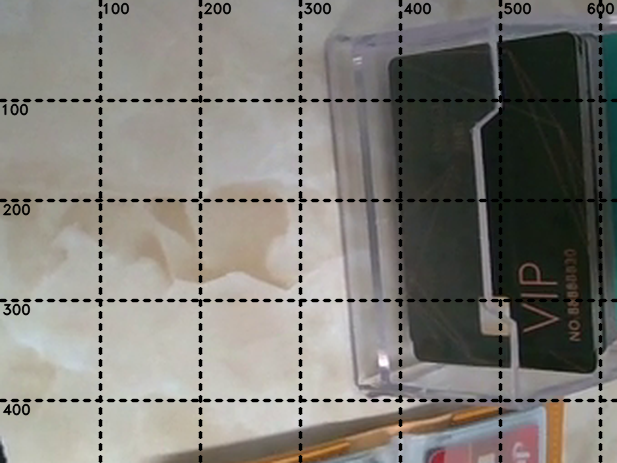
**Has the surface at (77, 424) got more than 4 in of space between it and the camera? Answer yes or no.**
Yes

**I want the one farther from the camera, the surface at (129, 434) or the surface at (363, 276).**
The surface at (363, 276) is further.

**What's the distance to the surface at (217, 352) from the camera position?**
Maybe 7.4 in.

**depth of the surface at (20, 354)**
That's 6.3 in.

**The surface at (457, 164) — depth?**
7.8 in or so.

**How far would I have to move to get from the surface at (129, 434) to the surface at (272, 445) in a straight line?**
Straight line: 1.6 in.

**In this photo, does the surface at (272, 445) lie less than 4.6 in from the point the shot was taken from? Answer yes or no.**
No

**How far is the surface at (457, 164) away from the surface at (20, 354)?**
Approximately 4.7 in.

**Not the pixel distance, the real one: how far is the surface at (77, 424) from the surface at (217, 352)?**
Straight line: 1.5 in.

